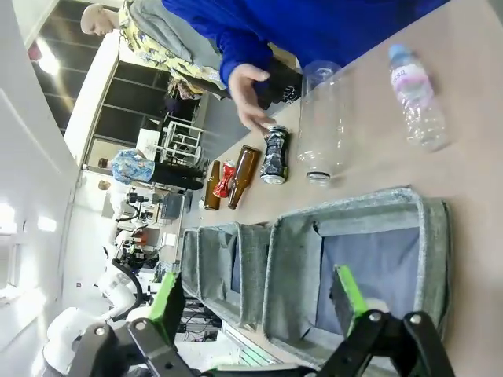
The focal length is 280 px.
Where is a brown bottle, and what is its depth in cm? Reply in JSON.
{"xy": [248, 155], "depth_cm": 80.4}
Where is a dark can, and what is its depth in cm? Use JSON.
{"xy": [275, 169], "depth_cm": 62.7}
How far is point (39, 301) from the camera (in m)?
3.34
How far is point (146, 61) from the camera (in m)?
1.33
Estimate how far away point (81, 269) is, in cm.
440.9
